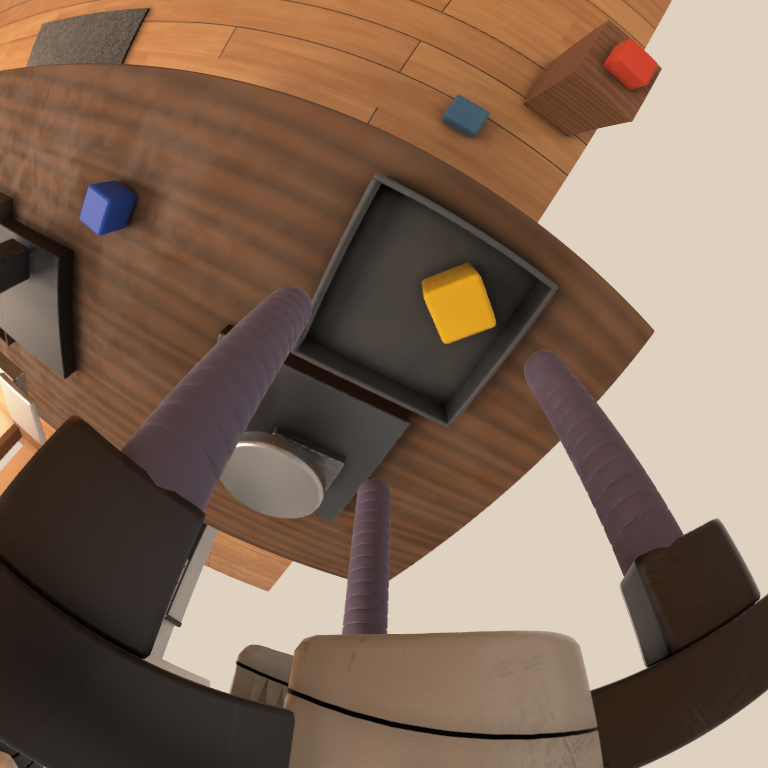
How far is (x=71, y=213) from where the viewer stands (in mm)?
183

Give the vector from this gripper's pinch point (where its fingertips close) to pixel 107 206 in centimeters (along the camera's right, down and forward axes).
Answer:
(-20.4, -12.9, 1.7)

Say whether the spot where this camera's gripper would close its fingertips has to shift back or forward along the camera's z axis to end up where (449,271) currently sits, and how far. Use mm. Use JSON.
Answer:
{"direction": "forward", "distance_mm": 54}

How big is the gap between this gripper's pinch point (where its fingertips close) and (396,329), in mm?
95

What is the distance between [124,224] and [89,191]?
0.044 meters

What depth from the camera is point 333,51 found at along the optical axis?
0.618 metres

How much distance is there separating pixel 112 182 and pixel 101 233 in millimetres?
44

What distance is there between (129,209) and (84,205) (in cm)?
3.9

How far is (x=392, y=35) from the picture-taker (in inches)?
22.95

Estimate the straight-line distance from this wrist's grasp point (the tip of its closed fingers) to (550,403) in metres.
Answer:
0.061

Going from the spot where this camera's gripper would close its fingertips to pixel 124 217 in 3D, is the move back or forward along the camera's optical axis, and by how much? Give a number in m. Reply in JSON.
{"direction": "forward", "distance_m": 0.043}

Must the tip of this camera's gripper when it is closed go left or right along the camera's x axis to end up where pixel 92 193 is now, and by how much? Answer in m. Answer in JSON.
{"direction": "left", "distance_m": 0.220}

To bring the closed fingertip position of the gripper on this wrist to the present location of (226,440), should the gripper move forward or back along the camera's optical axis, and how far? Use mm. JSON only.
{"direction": "back", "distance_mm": 86}

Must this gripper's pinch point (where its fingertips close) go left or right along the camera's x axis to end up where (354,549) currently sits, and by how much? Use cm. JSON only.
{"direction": "left", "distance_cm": 2.1}

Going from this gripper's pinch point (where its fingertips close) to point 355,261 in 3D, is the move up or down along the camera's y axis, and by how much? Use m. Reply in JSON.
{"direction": "up", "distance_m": 0.081}

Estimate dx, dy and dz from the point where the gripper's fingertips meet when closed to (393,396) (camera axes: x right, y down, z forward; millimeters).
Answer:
(-2, 5, 91)

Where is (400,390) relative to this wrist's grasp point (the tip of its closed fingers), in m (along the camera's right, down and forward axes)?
(0.003, 0.001, 0.102)

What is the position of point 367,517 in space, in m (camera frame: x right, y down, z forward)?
(-0.007, 0.059, 0.141)

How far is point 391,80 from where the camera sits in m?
0.670

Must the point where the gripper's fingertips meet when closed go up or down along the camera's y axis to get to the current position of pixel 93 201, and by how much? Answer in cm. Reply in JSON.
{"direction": "up", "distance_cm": 13.6}
